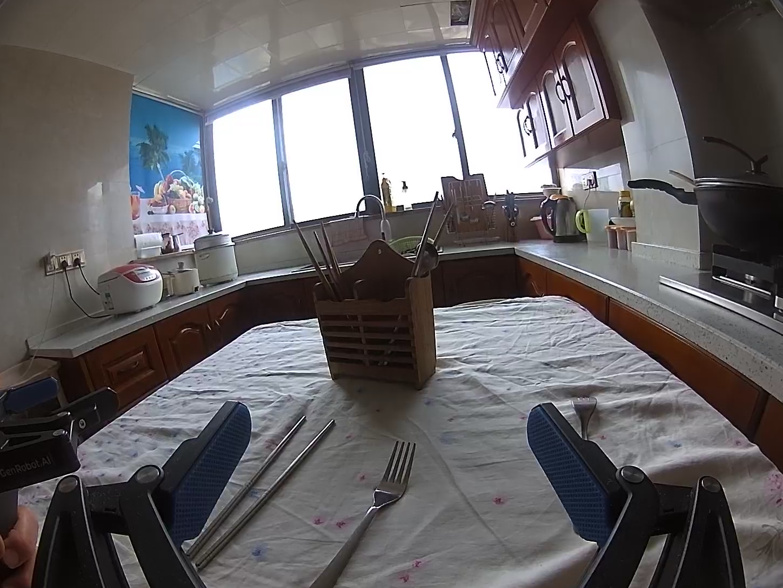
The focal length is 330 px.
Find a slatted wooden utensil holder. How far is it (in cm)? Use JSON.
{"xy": [378, 335], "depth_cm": 41.3}
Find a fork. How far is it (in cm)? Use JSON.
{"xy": [390, 488], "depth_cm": 23.9}
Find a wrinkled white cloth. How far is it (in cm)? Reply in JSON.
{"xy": [480, 552], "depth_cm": 16.2}
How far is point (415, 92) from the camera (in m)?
2.037
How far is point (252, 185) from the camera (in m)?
2.365
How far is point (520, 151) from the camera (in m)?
1.882
